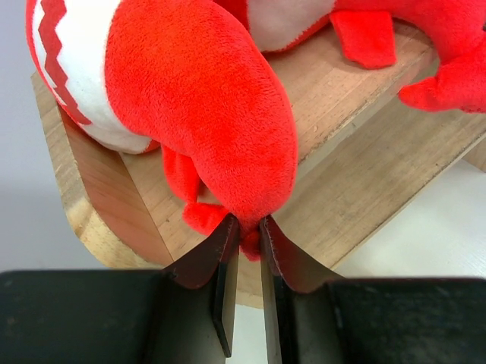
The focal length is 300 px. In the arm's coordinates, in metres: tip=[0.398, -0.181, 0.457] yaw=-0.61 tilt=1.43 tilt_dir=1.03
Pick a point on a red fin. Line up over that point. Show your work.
Red fin: at (365, 32)
Where the gripper would land: (248, 220)
Error right in the image ≈ 0.075 m
Error up in the image ≈ 0.092 m
Image right, in the arm's axes = (cos(yaw), sin(yaw)) = (cos(-0.61), sin(-0.61)) = (0.820, -0.573)
Image up, in the arm's axes = (-sin(yaw), cos(yaw)) = (0.573, 0.820)
Move = error right × image right + error up × image up = 0.075 × (0.820, -0.573) + 0.092 × (0.573, 0.820) = (0.114, 0.032) m
Target = tip + move = (0.398, -0.181) + (0.114, 0.032) = (0.512, -0.149) m
Distance to move = √(0.114² + 0.032²) = 0.118 m
Lined up before the move (within 0.02 m)? 0.118 ≥ 0.02, so no
